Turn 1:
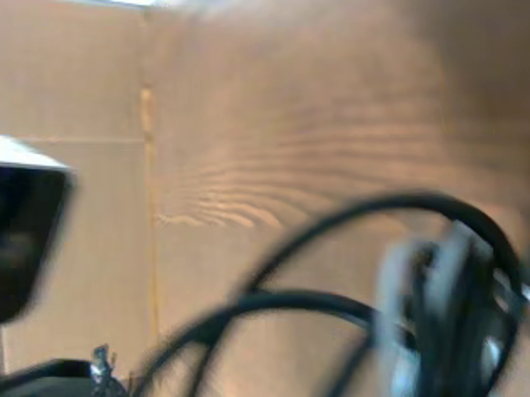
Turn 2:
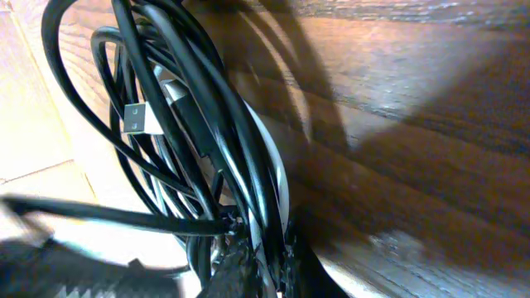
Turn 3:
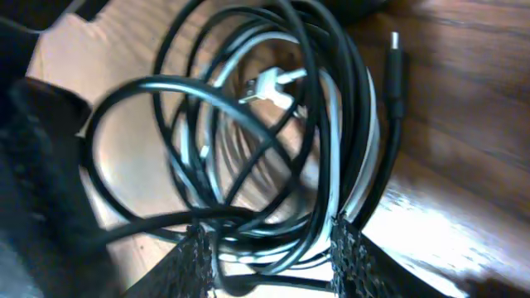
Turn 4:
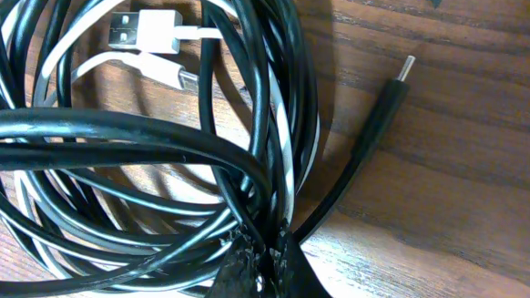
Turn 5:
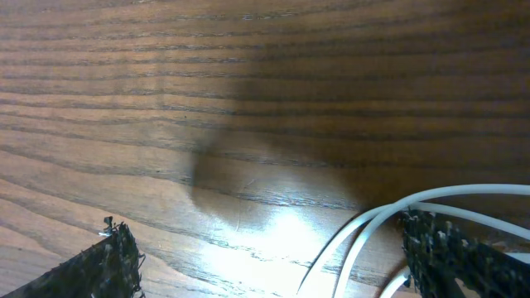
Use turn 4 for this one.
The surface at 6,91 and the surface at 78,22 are 4 cm apart.
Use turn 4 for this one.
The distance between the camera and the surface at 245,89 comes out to 10 cm.
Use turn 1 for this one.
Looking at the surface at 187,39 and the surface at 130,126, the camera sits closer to the surface at 187,39.
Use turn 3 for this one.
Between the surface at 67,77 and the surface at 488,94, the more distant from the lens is the surface at 67,77.
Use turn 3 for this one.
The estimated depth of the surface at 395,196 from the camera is 11 cm.
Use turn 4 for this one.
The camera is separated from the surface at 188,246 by 9 cm.
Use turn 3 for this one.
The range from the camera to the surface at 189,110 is 15 cm.
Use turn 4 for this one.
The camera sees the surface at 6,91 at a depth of 10 cm.
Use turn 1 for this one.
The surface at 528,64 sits 21 cm from the camera.
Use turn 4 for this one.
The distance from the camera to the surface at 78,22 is 10 cm.
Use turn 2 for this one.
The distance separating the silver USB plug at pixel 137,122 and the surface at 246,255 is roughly 7 cm.
